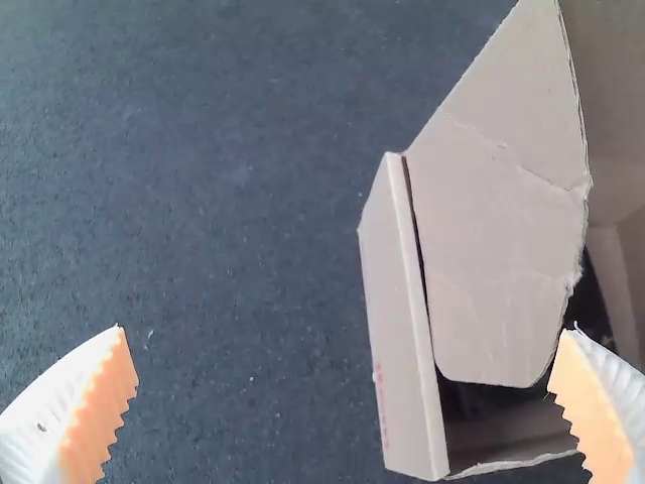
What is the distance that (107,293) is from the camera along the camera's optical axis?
0.864 ft

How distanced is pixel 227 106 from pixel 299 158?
0.056 m

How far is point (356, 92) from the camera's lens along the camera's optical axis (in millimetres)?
325

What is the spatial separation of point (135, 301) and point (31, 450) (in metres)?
0.192

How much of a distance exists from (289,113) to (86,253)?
0.141m

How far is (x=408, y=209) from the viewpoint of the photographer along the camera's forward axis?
207 mm

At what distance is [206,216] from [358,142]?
3.76 inches

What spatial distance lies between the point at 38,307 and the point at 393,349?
187 mm

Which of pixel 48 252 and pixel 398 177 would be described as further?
pixel 48 252

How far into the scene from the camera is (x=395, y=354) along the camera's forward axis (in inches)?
8.88

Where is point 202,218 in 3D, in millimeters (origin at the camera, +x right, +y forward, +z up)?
(-77, 285, 18)

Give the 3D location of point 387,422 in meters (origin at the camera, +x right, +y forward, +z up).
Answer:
(0.018, 0.244, -0.078)

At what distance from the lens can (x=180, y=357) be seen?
259 mm

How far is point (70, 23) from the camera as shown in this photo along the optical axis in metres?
0.320

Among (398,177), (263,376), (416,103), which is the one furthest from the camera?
(416,103)

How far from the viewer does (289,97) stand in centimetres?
31.7

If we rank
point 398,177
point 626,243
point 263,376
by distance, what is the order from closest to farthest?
point 398,177
point 263,376
point 626,243

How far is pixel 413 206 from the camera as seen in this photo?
20.7cm

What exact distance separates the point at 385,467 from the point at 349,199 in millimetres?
142

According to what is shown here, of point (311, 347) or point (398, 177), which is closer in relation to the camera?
point (398, 177)

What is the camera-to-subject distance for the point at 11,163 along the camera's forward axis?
0.916ft

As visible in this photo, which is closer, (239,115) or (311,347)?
(311,347)

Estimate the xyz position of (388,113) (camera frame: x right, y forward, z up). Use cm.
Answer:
(2.4, 32.2, 8.2)
